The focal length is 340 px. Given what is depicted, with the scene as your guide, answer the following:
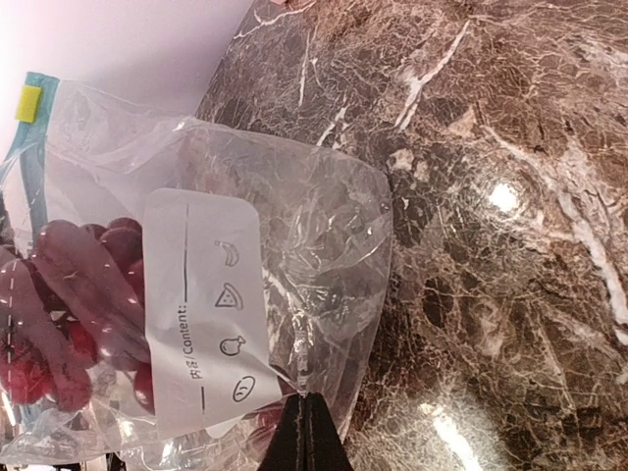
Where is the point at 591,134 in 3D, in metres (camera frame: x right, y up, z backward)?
(0.099, 0.035, -0.083)

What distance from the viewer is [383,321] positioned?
0.145 metres

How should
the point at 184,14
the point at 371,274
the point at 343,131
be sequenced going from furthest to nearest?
the point at 184,14
the point at 343,131
the point at 371,274

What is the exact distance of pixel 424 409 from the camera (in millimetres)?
116

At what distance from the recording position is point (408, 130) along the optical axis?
155 millimetres

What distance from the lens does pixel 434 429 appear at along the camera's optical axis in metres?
0.110

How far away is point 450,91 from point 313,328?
0.135m

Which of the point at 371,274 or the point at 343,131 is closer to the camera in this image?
the point at 371,274

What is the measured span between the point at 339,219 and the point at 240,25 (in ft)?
1.588

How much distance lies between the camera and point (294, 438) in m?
0.068

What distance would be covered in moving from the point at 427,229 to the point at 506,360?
6.3cm

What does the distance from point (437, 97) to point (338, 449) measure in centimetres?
14.9

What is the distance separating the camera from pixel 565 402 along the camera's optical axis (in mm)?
75

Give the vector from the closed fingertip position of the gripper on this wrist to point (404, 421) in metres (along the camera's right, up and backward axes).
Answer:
(0.041, -0.025, -0.028)

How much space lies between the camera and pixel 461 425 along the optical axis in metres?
0.102

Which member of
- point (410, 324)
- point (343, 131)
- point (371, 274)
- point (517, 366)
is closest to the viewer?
point (517, 366)

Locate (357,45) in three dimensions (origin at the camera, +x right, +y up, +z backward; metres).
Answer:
(0.036, 0.131, -0.204)

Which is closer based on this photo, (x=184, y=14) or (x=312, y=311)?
(x=312, y=311)

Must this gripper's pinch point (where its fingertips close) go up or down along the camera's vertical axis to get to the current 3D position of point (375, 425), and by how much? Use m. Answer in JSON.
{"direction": "down", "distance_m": 0.033}

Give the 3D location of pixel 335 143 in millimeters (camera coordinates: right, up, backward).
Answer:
(18, 57, -202)

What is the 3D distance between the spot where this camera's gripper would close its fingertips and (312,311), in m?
0.077

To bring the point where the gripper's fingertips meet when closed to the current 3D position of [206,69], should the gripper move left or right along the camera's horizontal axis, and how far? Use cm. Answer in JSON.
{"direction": "left", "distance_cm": 18.1}

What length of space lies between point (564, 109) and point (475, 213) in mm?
55

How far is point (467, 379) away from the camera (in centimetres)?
10.6

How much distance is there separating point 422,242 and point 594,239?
0.234 ft

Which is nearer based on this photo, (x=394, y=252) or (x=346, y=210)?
(x=394, y=252)

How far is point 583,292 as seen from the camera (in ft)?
0.261
